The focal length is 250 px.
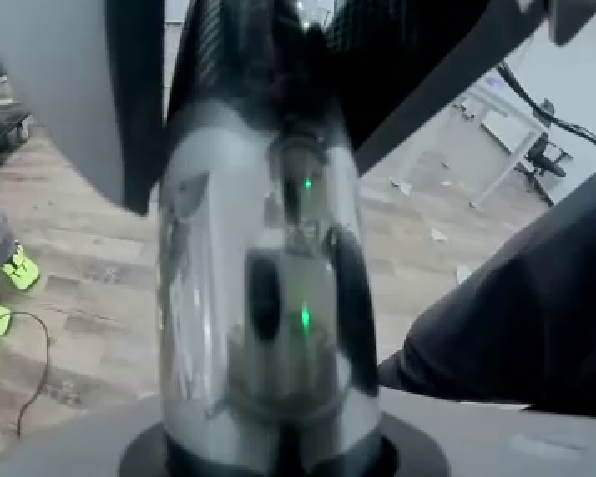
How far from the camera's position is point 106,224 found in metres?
0.834

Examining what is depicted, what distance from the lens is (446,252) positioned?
1.345 meters

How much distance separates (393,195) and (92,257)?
1580 mm

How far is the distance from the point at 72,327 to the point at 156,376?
31.7cm

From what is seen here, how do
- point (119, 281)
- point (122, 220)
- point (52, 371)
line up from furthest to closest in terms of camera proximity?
point (122, 220) > point (119, 281) > point (52, 371)

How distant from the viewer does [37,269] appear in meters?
0.622

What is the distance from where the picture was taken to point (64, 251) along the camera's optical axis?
70.6cm

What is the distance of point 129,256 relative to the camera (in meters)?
0.780

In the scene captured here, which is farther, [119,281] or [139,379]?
[119,281]

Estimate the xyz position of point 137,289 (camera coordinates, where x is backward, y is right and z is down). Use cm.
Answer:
(-71.2, -52.1, 16.4)

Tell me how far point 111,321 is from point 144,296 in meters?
0.132

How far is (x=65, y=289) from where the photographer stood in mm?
624

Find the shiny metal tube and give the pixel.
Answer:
[256,246]

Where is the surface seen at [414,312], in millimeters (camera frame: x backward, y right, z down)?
(-1017, 504, 311)

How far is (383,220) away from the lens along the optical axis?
134.5cm

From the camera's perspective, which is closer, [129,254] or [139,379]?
[139,379]

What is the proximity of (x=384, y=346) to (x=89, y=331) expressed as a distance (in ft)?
3.289

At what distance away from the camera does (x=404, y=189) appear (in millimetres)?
1608
